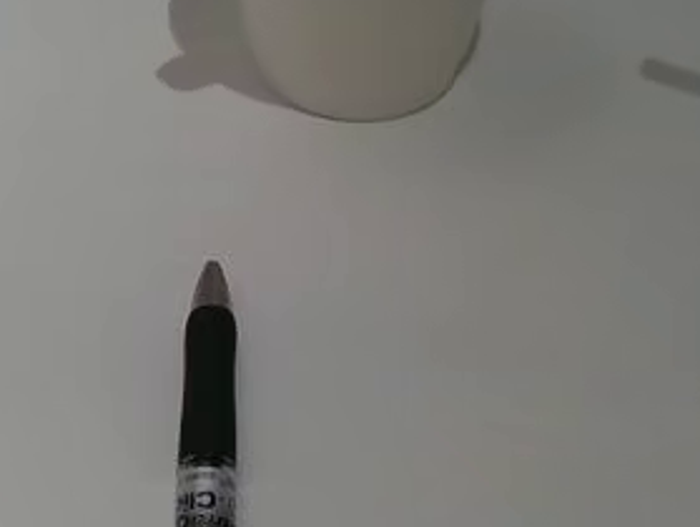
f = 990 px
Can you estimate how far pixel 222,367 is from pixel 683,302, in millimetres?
Approximately 120 millimetres.
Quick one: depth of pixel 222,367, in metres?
0.218 metres.
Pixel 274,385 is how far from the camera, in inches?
Looks like 8.8 inches.
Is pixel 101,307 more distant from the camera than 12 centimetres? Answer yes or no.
Yes
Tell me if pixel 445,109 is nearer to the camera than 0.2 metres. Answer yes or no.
No
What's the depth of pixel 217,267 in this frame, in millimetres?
Pixel 217,267 sits about 239 millimetres away.
